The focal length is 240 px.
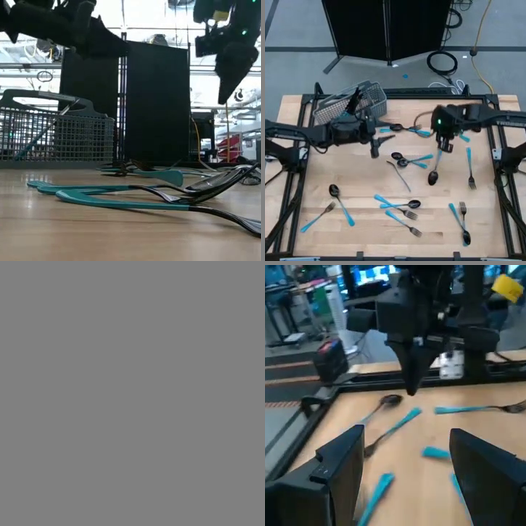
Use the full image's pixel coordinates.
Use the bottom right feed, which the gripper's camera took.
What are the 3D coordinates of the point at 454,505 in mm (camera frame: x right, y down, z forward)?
(82, 152, 324)

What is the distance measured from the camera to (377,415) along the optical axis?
1.777ft

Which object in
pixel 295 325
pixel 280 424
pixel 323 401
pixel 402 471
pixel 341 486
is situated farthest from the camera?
pixel 295 325

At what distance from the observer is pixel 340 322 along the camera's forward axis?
3053mm

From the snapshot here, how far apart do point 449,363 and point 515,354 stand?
188mm

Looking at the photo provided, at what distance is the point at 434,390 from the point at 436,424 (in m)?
0.13

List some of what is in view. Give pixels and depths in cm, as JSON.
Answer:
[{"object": "fork", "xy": [487, 407], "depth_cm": 48.9}]

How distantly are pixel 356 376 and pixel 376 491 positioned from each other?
0.40 m

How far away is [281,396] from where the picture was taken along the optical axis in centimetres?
250.2

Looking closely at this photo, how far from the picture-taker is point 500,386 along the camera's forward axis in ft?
1.80

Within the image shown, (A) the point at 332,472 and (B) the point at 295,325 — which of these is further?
(B) the point at 295,325

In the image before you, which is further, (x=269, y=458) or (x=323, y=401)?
(x=269, y=458)

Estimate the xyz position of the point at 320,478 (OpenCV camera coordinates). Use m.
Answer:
(-0.020, 0.022, 0.061)

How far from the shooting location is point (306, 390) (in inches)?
98.66

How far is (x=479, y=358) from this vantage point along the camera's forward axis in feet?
1.82

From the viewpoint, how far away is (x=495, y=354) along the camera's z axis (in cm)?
64.9

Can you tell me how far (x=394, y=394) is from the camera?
22.75 inches

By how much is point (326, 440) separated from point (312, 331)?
13.416ft
